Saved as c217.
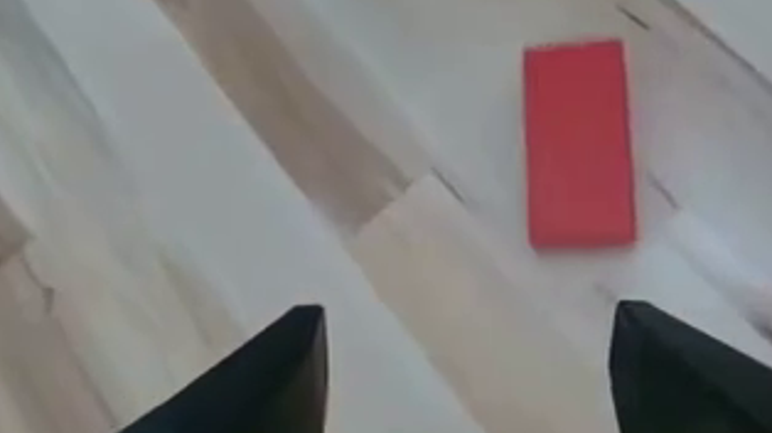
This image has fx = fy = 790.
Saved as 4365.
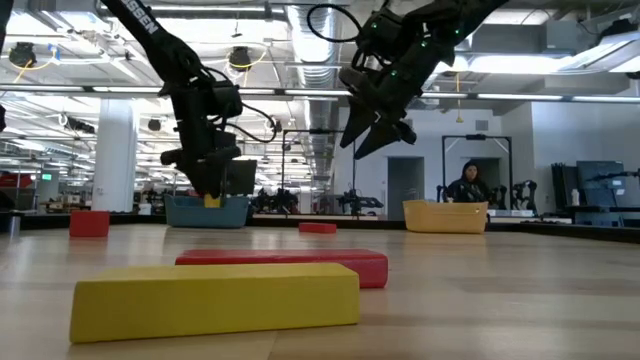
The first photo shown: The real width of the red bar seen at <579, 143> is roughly 3.0 centimetres.
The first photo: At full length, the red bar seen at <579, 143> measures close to 6.2 centimetres.
